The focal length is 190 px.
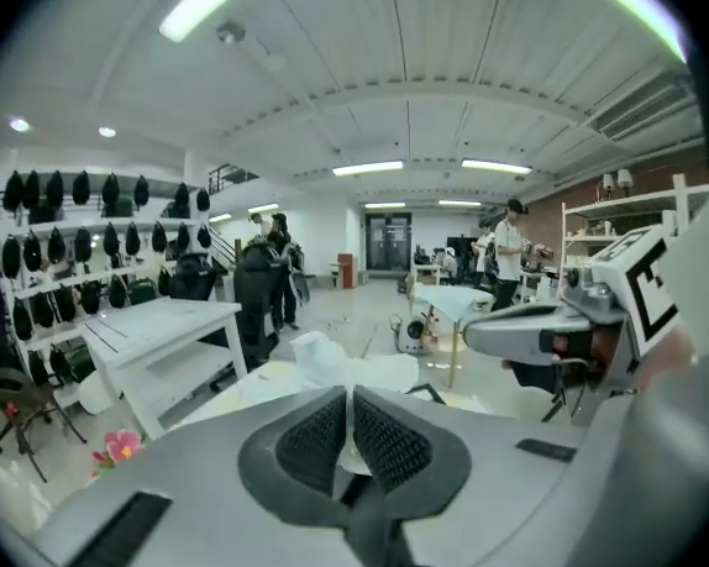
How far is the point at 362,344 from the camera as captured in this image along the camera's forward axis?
2072 millimetres

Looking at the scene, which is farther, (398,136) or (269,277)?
(398,136)

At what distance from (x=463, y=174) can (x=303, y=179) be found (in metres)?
3.62

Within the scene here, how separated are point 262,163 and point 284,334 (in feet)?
10.55

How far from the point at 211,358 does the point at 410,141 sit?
3.73 metres

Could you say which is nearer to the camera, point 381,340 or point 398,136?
point 381,340

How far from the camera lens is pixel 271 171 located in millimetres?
3328

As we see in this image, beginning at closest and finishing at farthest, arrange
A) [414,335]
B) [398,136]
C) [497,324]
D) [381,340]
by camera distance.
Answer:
[497,324] → [414,335] → [381,340] → [398,136]

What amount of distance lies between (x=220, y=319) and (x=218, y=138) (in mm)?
3155

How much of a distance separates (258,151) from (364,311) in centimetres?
346.4

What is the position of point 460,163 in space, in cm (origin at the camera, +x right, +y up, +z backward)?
(208.9, 238.1, -311.6)

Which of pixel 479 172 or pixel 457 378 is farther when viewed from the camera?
pixel 479 172

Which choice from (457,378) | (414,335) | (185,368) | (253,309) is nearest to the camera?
(185,368)

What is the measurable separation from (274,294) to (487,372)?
79.80 inches

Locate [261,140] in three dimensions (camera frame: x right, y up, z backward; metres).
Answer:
(-1.469, 2.342, -2.423)

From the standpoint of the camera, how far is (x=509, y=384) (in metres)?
1.25

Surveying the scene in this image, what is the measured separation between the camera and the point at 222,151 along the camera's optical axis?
7.344 feet

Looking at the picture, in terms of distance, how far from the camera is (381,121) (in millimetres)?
2208

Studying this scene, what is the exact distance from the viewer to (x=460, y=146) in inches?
102.34

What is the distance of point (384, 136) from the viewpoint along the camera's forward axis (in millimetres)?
2577

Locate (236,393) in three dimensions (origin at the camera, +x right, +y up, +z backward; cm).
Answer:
(-30.4, -28.3, -38.6)

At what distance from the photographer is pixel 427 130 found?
230.8 cm

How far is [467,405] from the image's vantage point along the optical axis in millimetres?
369
